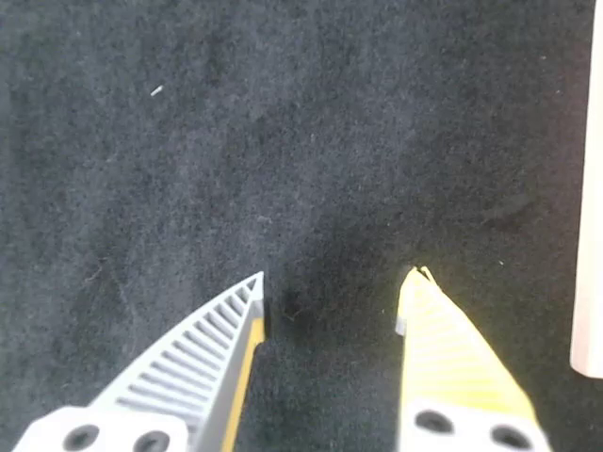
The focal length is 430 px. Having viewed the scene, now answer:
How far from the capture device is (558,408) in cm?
13.4

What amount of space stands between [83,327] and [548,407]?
0.482 ft

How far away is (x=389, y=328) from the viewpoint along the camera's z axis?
5.25 inches

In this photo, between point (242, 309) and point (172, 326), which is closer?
point (242, 309)

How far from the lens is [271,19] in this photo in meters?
0.13

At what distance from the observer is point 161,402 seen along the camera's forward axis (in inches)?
3.26

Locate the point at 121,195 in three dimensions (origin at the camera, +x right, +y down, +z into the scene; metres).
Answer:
(-0.052, -0.008, 0.132)

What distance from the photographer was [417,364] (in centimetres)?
9.2

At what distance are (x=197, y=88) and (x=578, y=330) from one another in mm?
138

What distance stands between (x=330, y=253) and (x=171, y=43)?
0.262 ft

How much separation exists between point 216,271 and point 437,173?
0.244 feet

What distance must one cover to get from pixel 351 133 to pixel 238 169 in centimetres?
3.6

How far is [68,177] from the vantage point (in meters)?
0.13

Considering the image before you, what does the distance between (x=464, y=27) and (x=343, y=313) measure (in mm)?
94

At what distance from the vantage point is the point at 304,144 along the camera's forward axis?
0.431 feet

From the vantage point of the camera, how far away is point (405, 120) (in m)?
0.13

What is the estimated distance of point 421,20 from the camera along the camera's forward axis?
0.13 m

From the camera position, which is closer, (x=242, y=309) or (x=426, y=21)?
(x=242, y=309)

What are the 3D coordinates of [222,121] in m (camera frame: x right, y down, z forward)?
(-0.021, -0.031, 0.131)

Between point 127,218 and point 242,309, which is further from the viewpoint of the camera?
point 127,218

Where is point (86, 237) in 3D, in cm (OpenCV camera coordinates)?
(-6.3, 0.5, 13.2)
